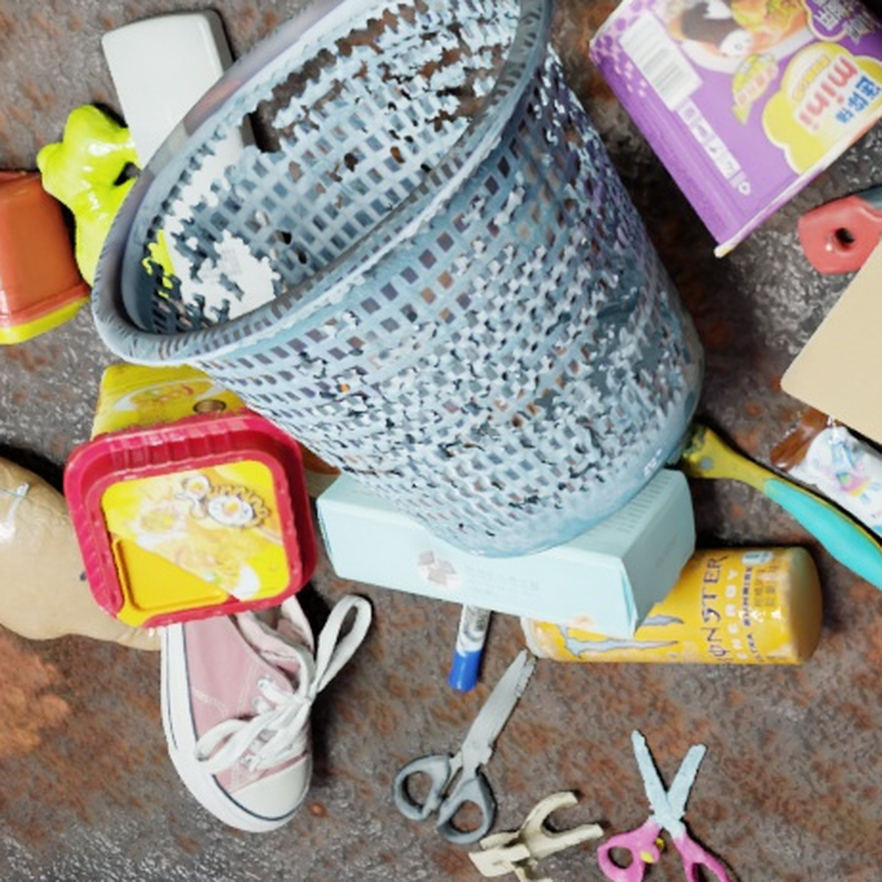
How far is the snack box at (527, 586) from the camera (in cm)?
86.1
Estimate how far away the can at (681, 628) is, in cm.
88.9
